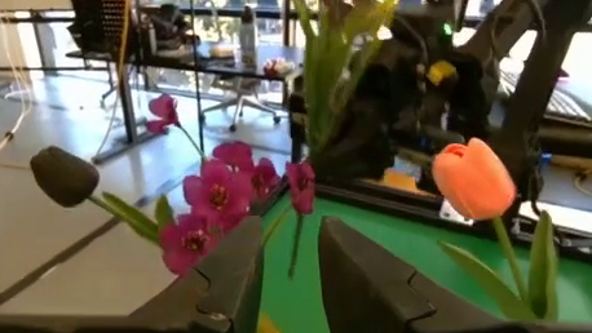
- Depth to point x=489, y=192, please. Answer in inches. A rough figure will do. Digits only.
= 9
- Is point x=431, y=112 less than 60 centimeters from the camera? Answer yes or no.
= yes
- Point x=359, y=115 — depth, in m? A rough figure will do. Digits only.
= 0.39
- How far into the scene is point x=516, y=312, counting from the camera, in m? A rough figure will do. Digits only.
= 0.27
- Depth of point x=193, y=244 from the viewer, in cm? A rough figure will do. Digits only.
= 22
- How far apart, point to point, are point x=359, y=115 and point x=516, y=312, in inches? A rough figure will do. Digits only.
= 8
